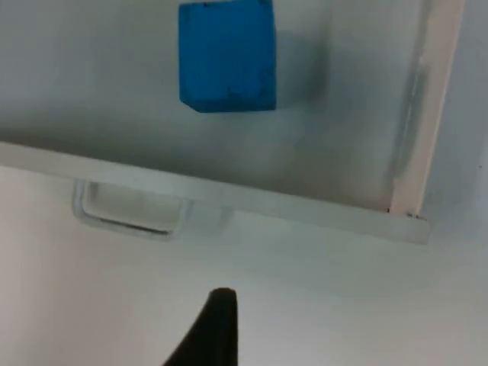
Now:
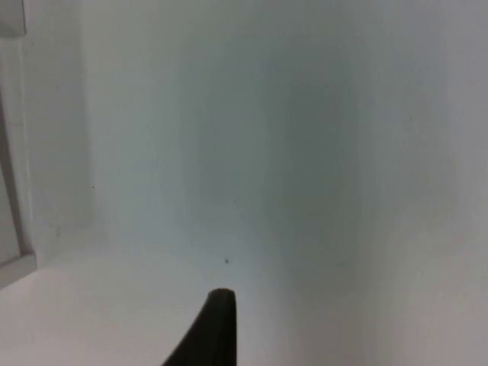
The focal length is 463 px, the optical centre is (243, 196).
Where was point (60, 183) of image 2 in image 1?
[448, 150]
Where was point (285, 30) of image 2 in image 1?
out of view
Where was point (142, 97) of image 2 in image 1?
out of view
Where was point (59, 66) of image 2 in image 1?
[486, 35]
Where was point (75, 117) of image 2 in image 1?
[486, 90]
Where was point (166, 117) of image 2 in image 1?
out of view
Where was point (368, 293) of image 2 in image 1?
out of view
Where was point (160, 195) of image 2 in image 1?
out of view
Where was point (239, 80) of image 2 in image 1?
out of view
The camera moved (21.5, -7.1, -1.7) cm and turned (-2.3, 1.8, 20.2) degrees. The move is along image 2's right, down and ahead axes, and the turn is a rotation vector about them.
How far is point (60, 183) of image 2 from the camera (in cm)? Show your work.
Match in image 1: (448, 150)
Lens distortion: small
With the camera's turn undone = (448, 150) rotated by (2.3, -1.8, -20.2) degrees = (401, 67)
Disparity in x = 401 - 60 = 341 px
Pixels from centre = 401 - 243 = 158 px
Depth = (focal length * move right - pixels from centre * move ahead) / disparity = (463 * 21.5 - 158 * (-1.7)) / 341 = (9954.5 - (-268.6)) / 341 = 10223.1 / 341 = 30.0 cm
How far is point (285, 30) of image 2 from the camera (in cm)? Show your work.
Match in image 1: out of view, so can't triangulate
Estimated depth ~ 29.7 cm
